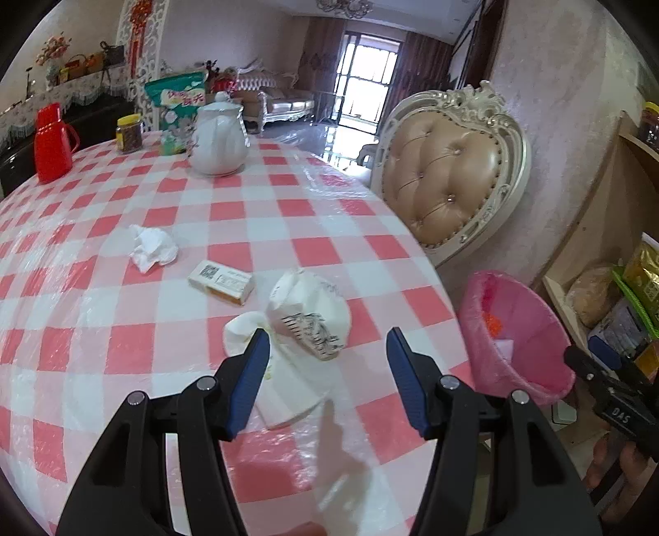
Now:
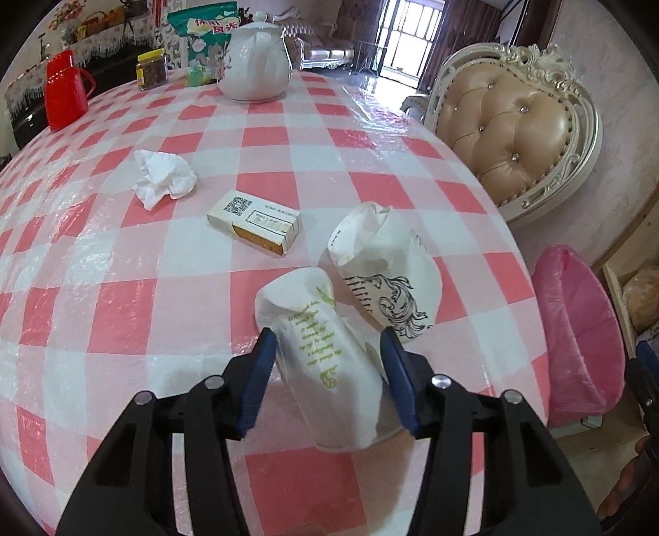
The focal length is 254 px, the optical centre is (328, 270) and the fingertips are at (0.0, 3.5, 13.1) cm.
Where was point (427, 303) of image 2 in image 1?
[337, 330]
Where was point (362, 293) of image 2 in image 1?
[294, 327]
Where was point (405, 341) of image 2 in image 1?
[327, 357]
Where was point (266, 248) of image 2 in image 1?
[230, 301]
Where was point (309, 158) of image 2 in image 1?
[261, 229]
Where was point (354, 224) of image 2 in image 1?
[287, 282]
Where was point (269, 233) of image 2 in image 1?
[232, 291]
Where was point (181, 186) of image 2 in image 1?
[167, 256]
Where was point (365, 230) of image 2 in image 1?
[290, 286]
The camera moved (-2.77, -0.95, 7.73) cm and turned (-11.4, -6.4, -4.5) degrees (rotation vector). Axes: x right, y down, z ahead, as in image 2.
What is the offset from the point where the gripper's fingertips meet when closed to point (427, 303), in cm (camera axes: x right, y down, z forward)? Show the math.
In image 1: (337, 330)
Lens distortion: too large to triangulate
Estimated depth ≈ 13.6 cm
Right of the camera ≈ 5.6 cm
Down from the camera ≈ 1.8 cm
Offset = (right, down, depth) - fingertips = (5.6, 1.8, 13.6) - (0.0, 3.5, 13.1) = (5.6, -1.7, 0.5) cm
Between the fingers? no
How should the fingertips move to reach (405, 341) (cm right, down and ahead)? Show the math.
In image 1: (327, 357)
Lens distortion: too large to triangulate
Estimated depth ≈ 14.7 cm
Right of the camera ≈ 4.7 cm
Down from the camera ≈ 4.3 cm
Offset = (right, down, depth) - fingertips = (4.7, 4.3, 14.7) - (0.0, 3.5, 13.1) = (4.7, 0.8, 1.6) cm
Between the fingers? maybe
